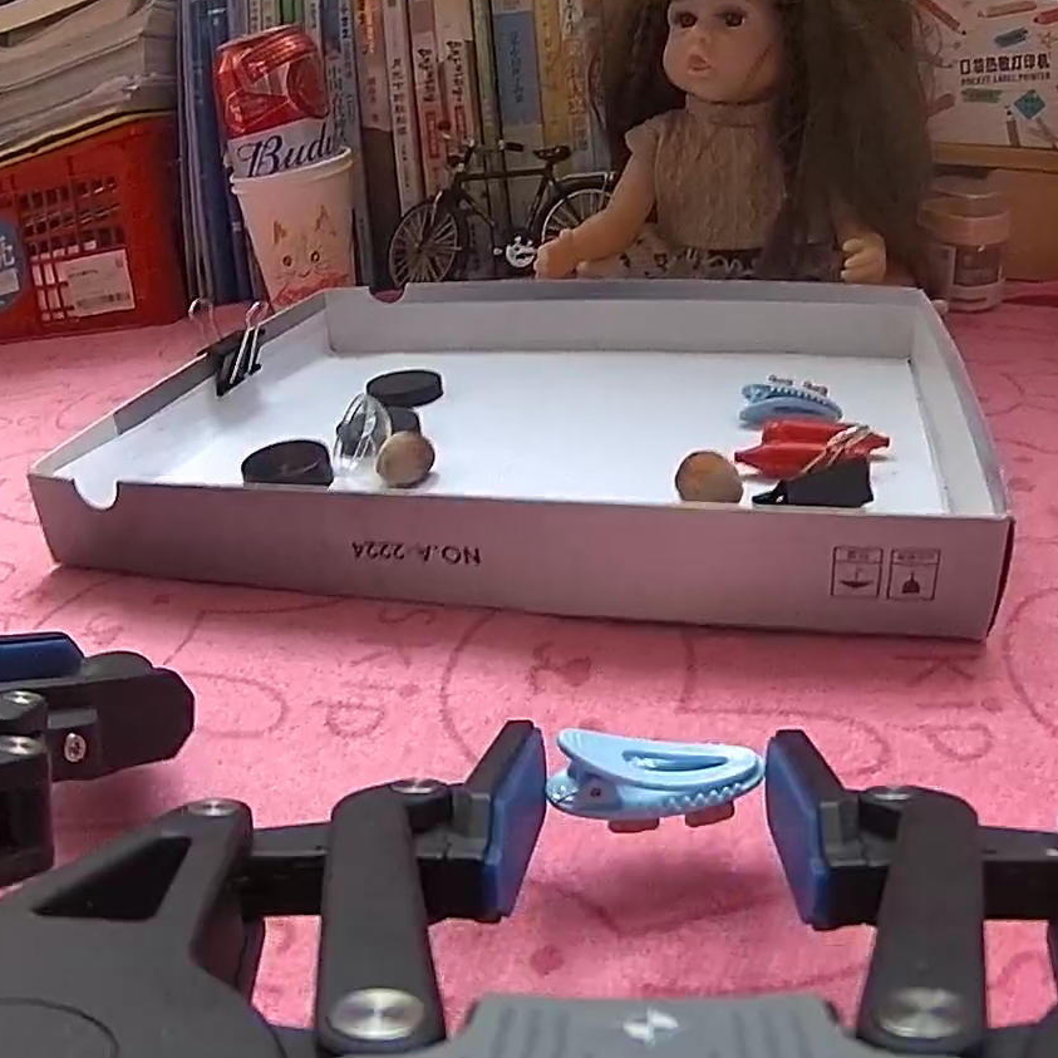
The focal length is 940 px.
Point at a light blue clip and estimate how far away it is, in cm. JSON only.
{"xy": [626, 783], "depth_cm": 13.9}
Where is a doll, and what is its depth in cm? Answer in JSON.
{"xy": [759, 64], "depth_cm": 43.0}
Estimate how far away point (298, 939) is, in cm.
15.3
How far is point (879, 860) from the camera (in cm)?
9.3
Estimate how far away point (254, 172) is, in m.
0.49
